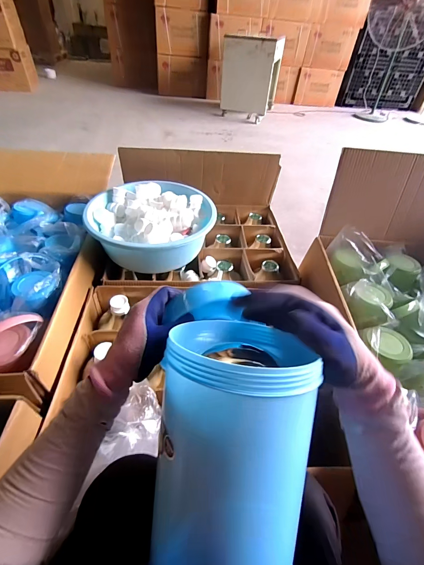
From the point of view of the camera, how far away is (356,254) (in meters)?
0.76

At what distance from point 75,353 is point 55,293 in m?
0.15

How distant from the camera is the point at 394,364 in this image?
1.914 ft

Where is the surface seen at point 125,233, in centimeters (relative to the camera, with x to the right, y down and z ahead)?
(-25.5, -14.6, 82.0)

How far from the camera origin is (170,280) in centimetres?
85.9

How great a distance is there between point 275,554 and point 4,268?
0.76 m

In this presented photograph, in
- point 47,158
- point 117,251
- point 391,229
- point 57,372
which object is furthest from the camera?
point 47,158

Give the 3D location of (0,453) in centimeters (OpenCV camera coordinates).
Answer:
(-30.5, 24.6, 40.0)

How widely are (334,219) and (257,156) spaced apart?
362 mm

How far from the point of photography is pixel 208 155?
98.5cm

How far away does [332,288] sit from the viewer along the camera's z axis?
716 millimetres

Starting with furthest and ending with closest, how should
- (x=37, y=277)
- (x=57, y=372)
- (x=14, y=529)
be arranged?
(x=37, y=277) → (x=57, y=372) → (x=14, y=529)

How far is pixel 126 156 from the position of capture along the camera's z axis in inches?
37.21

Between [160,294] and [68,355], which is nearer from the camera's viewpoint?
[160,294]

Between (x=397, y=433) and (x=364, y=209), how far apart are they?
2.359ft

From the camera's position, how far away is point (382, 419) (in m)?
0.28

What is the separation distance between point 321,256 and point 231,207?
0.46 m

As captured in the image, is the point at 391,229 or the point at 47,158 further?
the point at 47,158

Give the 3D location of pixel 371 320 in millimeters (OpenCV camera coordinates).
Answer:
(374, 89, 653)

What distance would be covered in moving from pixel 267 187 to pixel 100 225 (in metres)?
0.64

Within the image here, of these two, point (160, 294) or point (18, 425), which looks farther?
point (18, 425)

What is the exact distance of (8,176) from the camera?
94.6 centimetres

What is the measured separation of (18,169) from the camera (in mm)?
961
